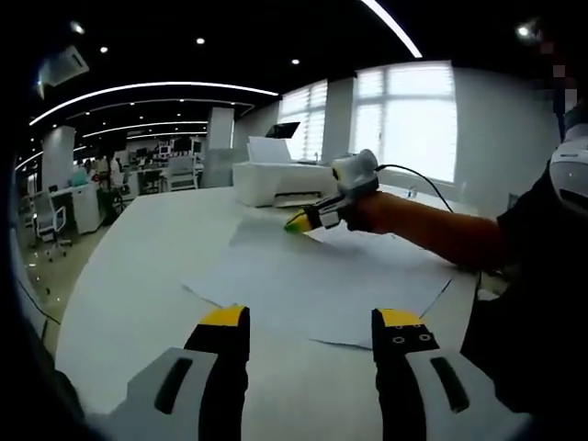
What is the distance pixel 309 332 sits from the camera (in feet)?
0.58

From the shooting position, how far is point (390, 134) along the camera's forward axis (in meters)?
2.44

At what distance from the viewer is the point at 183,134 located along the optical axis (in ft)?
17.46

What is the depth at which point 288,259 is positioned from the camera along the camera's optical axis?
32.9cm

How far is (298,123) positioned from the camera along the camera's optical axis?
2768 millimetres

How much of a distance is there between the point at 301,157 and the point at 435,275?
3.95 metres

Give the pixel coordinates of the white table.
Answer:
(139,275)

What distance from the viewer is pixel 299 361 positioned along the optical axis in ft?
0.46

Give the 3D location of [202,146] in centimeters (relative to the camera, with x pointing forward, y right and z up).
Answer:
(540.8, -346.6, 242.6)

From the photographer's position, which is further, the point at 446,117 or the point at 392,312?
the point at 446,117

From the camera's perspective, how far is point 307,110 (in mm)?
3664

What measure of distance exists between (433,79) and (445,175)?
140.5 centimetres

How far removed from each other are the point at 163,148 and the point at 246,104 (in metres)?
3.18

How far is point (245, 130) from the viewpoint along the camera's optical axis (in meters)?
5.89

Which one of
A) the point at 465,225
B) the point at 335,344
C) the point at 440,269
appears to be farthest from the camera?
the point at 440,269

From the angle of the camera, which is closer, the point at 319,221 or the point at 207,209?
the point at 319,221

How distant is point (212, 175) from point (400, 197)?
1482 millimetres

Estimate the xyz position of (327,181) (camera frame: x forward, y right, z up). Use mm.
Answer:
(793, 84, 160)

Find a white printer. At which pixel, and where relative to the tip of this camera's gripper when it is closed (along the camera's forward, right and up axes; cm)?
[279,181], offset (50.4, -8.8, 17.7)
